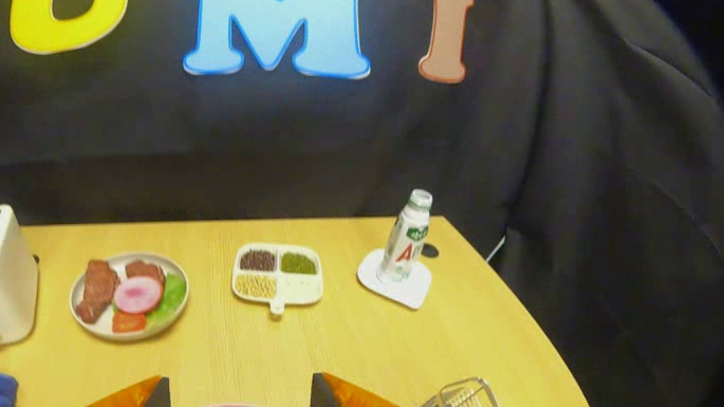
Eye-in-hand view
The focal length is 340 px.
How far are the spot at (x=374, y=403) and the spot at (x=325, y=266) from each other?
Options: 83.9 cm | 203.2 cm | 130.5 cm | 53.9 cm
Answer:
53.9 cm
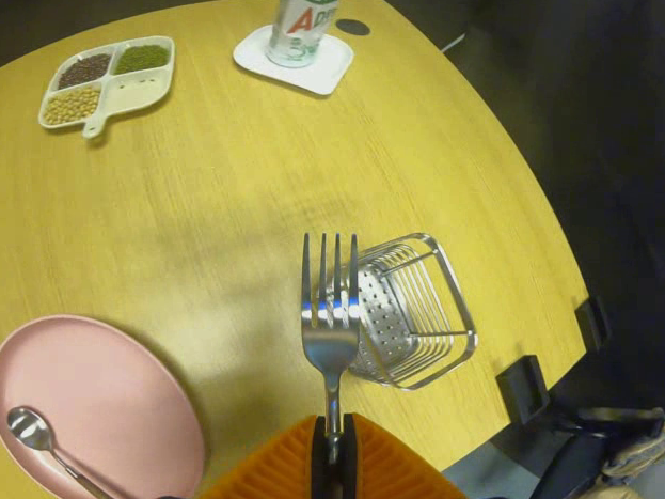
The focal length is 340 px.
How far are the spot at (x=513, y=326) and the table at (x=246, y=174) from each other?
Options: 52.0 cm | 23.5 cm | 35.0 cm
Answer:
35.0 cm
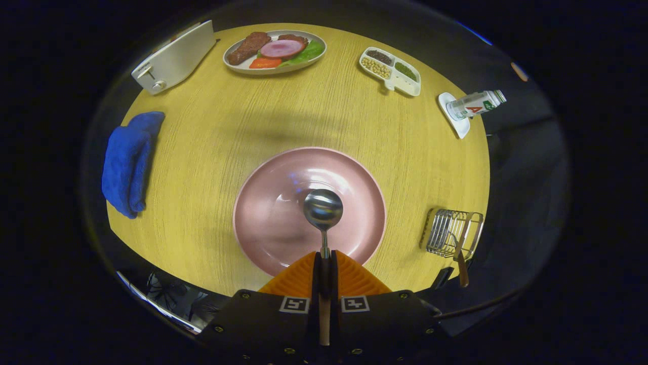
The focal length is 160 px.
How far are the pink plate at (x=268, y=223) and the spot at (x=417, y=180) from each other?
Options: 27.1 cm | 43.4 cm
Answer:
27.1 cm
